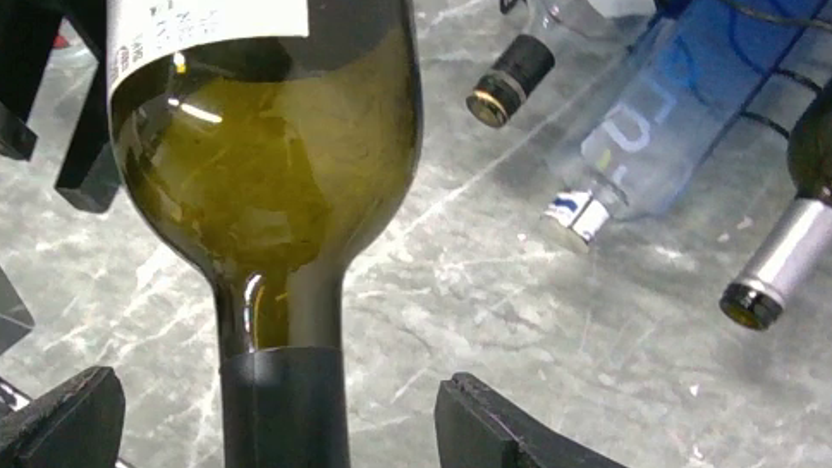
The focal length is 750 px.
**If a marble started at the wine bottle at pixel (260, 23) and rolled straight toward the left edge of the photo, would it cross the photo's centre line?**
no

**If the black cap at pixel (523, 64) were pulled directly toward the wine bottle at pixel (260, 23), would it move to the left or right in the image?**
left

**Which of the wine bottle at pixel (260, 23) or the black cap at pixel (523, 64) could a straight wire from the camera reach using the shorter length?**
the wine bottle

